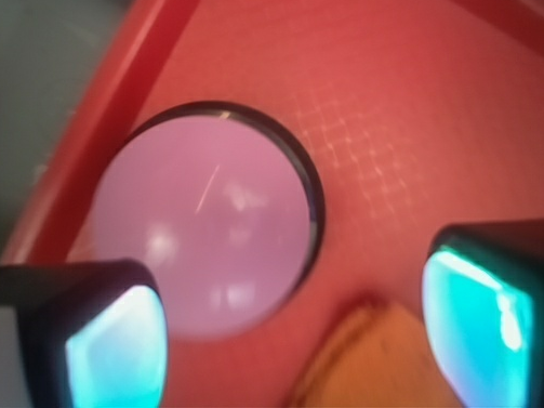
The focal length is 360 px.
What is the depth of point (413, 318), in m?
0.128
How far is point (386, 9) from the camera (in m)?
0.150
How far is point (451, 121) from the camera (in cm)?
15.1
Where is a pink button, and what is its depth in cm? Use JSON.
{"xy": [201, 213], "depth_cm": 11.1}
